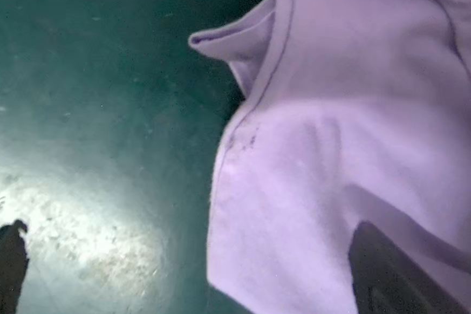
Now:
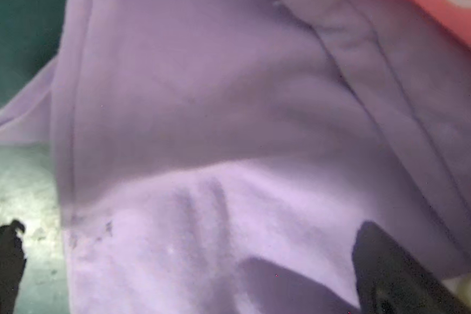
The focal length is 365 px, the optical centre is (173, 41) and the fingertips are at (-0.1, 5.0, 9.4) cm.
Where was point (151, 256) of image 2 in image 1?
[282, 166]
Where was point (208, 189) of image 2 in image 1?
[329, 123]
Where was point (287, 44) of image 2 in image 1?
[425, 12]
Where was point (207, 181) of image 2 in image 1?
[329, 117]
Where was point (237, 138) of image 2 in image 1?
[370, 80]
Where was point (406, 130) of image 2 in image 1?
out of view
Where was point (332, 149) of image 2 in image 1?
[432, 102]
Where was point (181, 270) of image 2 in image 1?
[308, 177]
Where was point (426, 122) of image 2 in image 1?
out of view
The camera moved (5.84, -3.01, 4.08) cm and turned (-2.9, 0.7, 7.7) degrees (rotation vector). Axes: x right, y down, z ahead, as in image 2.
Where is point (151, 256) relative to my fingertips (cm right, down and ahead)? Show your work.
In image 1: (282, 166)
Lens distortion: small
Without the rotation = (282, 166) rotated by (2.9, -0.7, -7.7) degrees = (290, 130)
Parallax in x = 290 - 151 = 139 px
Pixels from centre = 290 - 173 = 117 px
Depth = (focal length * move right - pixels from centre * move ahead) / parallax = (365 * 5.84 - 117 * 4.08) / 139 = (2131.6 - 477.36) / 139 = 1654.24 / 139 = 11.9 cm
Right of the camera ~ -0.7 cm
Down from the camera ~ 6.6 cm
From the fingertips = (right, down, depth) - fingertips = (-0.7, 6.6, 11.9) - (-0.1, 5.0, 9.4) = (-0.6, 1.6, 2.5) cm
Between the fingers? no
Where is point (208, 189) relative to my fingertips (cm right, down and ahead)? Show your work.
In image 1: (329, 123)
Lens distortion: small
Without the rotation = (329, 123) rotated by (2.9, -0.7, -7.7) degrees = (331, 83)
Parallax in x = 331 - 208 = 123 px
Pixels from centre = 331 - 173 = 158 px
Depth = (focal length * move right - pixels from centre * move ahead) / parallax = (365 * 5.84 - 158 * 4.08) / 123 = (2131.6 - 644.64) / 123 = 1486.96 / 123 = 12.1 cm
Right of the camera ~ 1.2 cm
Down from the camera ~ 4.6 cm
From the fingertips = (right, down, depth) - fingertips = (1.2, 4.6, 12.1) - (-0.1, 5.0, 9.4) = (1.3, -0.4, 2.7) cm
Between the fingers? no
